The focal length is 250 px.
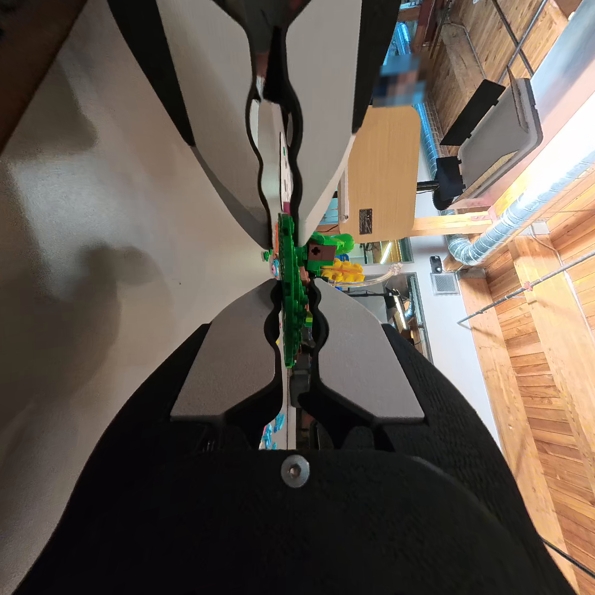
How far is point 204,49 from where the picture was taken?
0.270 feet

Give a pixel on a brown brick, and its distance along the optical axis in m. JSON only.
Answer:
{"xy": [322, 253], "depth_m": 0.135}

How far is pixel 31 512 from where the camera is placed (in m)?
0.078

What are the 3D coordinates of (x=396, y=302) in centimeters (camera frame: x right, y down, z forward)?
(74.1, 3.6, 187.3)

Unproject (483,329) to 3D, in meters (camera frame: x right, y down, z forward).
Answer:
(2.816, 0.491, 3.784)

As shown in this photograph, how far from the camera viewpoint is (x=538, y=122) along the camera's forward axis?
64.3 centimetres

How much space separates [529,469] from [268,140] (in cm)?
469.2

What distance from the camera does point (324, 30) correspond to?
84 mm

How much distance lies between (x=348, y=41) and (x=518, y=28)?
17.320ft

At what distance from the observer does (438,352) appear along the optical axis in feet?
12.597

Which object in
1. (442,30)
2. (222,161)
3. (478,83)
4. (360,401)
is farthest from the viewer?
(442,30)

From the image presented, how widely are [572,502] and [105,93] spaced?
185.72 inches

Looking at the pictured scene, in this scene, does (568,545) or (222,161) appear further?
(568,545)

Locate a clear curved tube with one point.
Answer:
(376,278)

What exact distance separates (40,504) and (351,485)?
0.103m

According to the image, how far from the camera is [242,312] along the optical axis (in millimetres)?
101

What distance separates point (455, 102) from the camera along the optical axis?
4509 millimetres

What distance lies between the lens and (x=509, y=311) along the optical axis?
3562 mm

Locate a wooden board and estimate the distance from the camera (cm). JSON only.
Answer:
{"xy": [383, 170], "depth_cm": 68.4}

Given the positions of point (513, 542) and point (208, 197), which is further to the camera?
point (208, 197)
